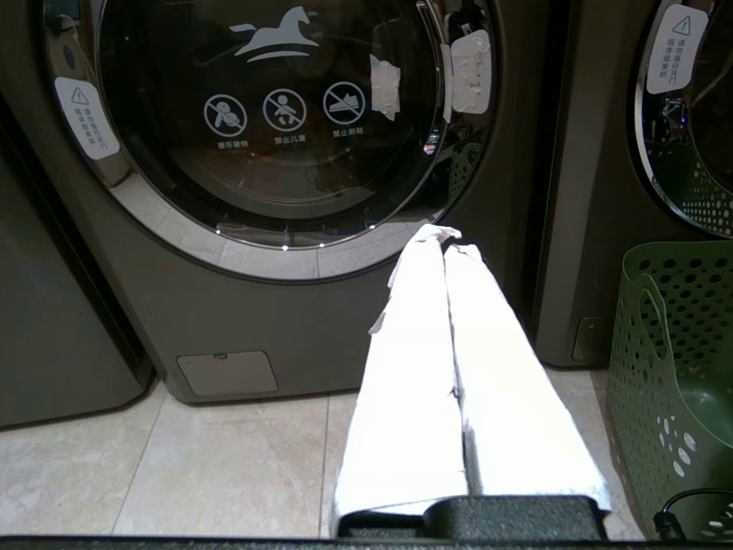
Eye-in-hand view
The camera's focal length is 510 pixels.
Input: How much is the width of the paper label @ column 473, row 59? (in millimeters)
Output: Around 49 millimeters.
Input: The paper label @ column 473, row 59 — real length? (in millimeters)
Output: Around 93 millimeters.
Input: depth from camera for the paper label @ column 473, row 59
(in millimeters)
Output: Around 612 millimeters.
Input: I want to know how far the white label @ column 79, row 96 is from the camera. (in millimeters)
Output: Around 580 millimeters.
